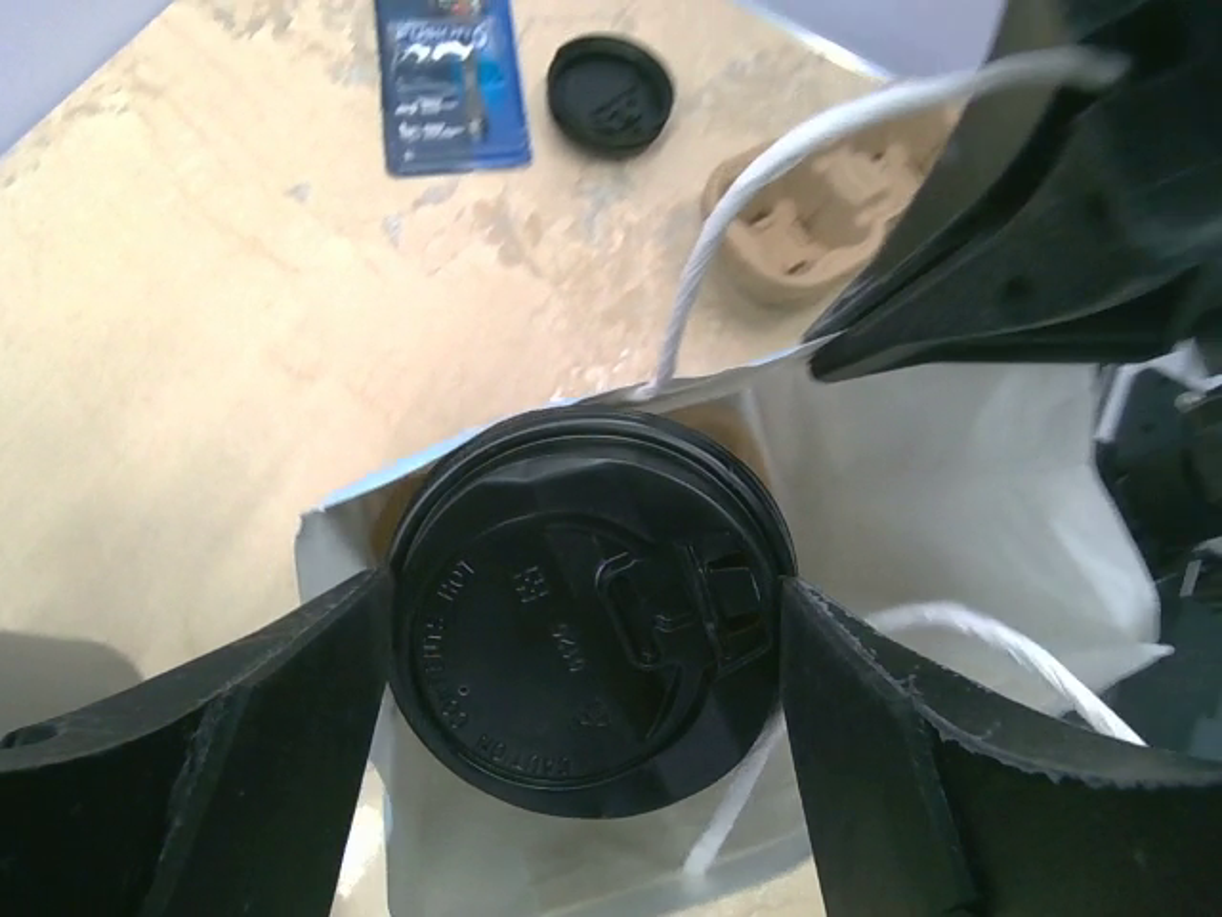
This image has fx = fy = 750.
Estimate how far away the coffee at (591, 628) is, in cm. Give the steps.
Physical size: about 8.6 cm
Edge pixels: (591, 411), (591, 818)
Size in pixels = 818 - 411 = 407 px
Distance from the camera = focal length * physical size / size in pixels = 750 * 8.6 / 407 = 15.8 cm
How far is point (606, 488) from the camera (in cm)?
14.0
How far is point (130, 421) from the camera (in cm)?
45.3
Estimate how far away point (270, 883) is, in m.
0.092
